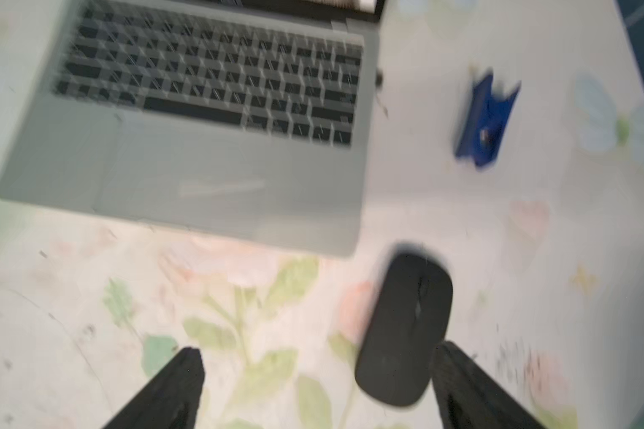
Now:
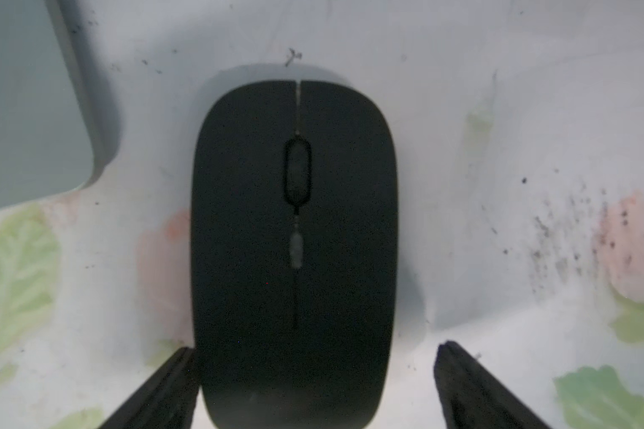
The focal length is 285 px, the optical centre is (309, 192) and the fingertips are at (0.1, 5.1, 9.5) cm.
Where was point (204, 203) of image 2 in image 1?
[385, 284]
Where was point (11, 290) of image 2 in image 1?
[292, 283]
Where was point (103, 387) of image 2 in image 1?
[304, 339]
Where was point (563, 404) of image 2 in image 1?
out of view
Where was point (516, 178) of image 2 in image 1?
[494, 326]
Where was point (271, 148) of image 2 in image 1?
[414, 276]
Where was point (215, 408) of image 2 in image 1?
[361, 364]
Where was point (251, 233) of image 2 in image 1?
[398, 301]
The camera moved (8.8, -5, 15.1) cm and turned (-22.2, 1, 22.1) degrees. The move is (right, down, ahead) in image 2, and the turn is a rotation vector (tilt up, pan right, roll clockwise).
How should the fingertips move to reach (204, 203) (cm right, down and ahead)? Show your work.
Match in image 1: (385, 284)
Lens distortion: small
With the camera's turn undone = (385, 284) rotated by (22.2, -1, -22.1) degrees = (385, 140)
Shift in x = 385 - 204 = 181 px
Pixels from centre = 385 - 309 = 76 px
Depth = (focal length * move right - pixels from centre * move ahead) / shift = (285 * 8.8 - 76 * 15.1) / 181 = (2508 - 1147.6) / 181 = 1360.4 / 181 = 7.5 cm
Right of the camera = (x - centre x) * depth / focal length = (204 - 309) * 7.5 / 285 = -2.8 cm
Down from the camera = (y - centre y) * depth / focal length = (203 - 192) * 7.5 / 285 = 0.3 cm
Offset = (right, down, depth) - fingertips = (-2.8, 0.3, 7.5) - (0.1, 5.1, 9.5) = (-2.9, -4.8, -2.0) cm
Would closing now pinch that exact spot? no
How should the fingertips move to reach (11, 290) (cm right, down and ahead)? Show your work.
Match in image 1: (292, 283)
Lens distortion: small
With the camera's turn undone = (292, 283) rotated by (22.2, -1, -22.1) degrees = (301, 173)
Shift in x = 301 - 11 = 290 px
Pixels from centre = 301 - 309 = -8 px
Depth = (focal length * move right - pixels from centre * move ahead) / shift = (285 * 8.8 - (-8) * 15.1) / 290 = (2508 - (-120.8)) / 290 = 2628.8 / 290 = 9.1 cm
Right of the camera ~ -9.6 cm
Down from the camera ~ 2.9 cm
Offset = (right, down, depth) - fingertips = (-9.6, 2.9, 9.1) - (0.1, 5.1, 9.5) = (-9.7, -2.2, -0.4) cm
Would closing now pinch that exact spot? no
